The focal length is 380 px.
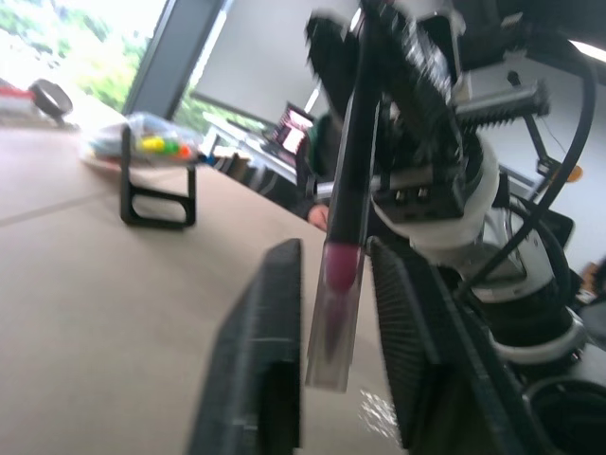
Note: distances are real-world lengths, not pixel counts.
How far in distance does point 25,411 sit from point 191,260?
0.21m

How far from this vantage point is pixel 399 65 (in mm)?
127

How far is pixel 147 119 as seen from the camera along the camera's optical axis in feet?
1.25

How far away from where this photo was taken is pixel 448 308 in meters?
0.07

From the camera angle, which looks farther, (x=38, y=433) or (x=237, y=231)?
(x=237, y=231)

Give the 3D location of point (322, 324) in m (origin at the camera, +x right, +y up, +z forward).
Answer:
(0.005, -0.026, 0.099)

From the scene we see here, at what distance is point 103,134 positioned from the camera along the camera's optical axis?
0.41 meters

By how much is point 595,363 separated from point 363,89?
0.879 ft

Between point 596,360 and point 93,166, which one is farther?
point 93,166

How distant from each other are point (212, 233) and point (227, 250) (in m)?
0.04

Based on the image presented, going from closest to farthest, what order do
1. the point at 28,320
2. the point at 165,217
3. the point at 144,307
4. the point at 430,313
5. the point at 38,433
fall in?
the point at 430,313, the point at 38,433, the point at 28,320, the point at 144,307, the point at 165,217

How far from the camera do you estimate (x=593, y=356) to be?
0.26m

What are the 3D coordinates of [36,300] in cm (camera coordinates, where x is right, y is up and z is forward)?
(-15.7, -4.2, 21.4)

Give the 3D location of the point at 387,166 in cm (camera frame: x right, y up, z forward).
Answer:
(4.3, 3.2, 19.0)

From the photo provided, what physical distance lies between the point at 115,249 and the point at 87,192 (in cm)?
10.5

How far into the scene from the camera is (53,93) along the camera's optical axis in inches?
19.00

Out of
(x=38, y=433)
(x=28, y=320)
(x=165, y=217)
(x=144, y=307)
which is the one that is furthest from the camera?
(x=165, y=217)

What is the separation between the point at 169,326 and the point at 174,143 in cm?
19.8

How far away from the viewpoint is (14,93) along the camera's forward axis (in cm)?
43.0

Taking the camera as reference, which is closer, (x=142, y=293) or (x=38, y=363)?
(x=38, y=363)

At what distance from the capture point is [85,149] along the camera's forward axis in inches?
17.57

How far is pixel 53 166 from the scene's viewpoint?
37.9 cm

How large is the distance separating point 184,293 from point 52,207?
0.453 feet
